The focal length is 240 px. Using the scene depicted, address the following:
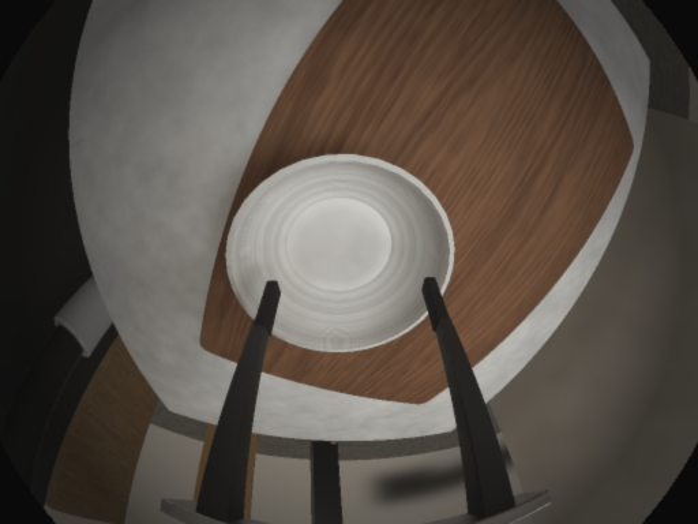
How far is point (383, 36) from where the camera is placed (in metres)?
0.097

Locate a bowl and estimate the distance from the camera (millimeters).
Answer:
[340,251], 165 millimeters

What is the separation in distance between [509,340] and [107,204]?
0.456 m

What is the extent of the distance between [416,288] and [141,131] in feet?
0.748

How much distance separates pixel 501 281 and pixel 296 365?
0.719 ft

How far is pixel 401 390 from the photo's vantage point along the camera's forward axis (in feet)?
0.924

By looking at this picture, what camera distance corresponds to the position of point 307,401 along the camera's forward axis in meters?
0.287

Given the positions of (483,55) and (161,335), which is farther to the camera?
(161,335)

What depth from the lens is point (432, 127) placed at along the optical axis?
0.128m

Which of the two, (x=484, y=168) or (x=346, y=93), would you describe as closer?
(x=346, y=93)

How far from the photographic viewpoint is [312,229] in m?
0.155

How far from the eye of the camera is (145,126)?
109 mm

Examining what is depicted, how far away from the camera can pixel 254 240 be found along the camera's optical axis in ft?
0.452

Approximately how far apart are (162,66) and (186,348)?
0.271m

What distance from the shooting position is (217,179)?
13.8 cm

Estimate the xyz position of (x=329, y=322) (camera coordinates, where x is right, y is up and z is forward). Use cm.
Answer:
(-1.5, -4.5, 17.7)

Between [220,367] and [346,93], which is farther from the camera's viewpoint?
[220,367]

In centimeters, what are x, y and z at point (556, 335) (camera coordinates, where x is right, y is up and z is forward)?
(45.3, -15.9, 38.0)
